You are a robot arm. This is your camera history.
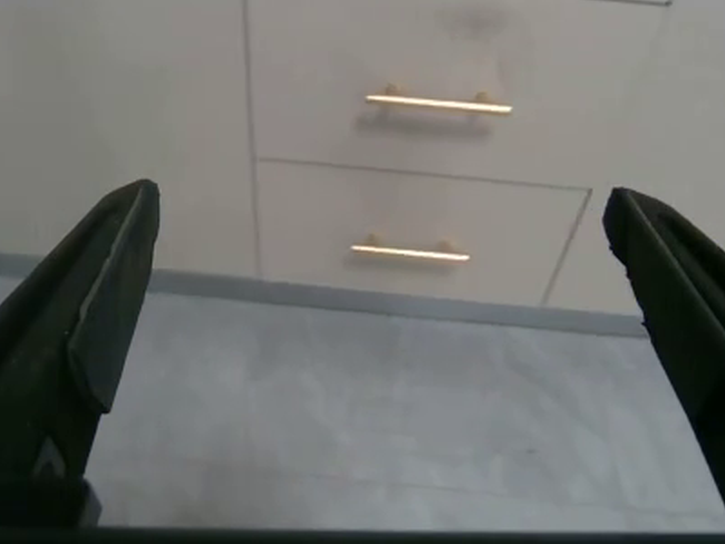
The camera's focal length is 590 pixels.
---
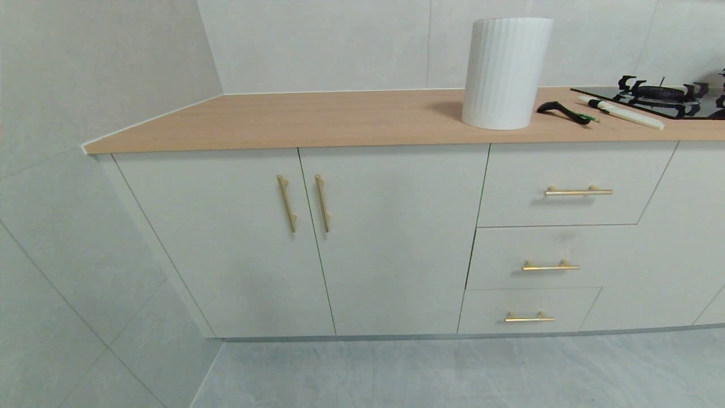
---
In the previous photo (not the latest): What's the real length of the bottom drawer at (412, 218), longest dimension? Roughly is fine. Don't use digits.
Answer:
three hundred seventy-three millimetres
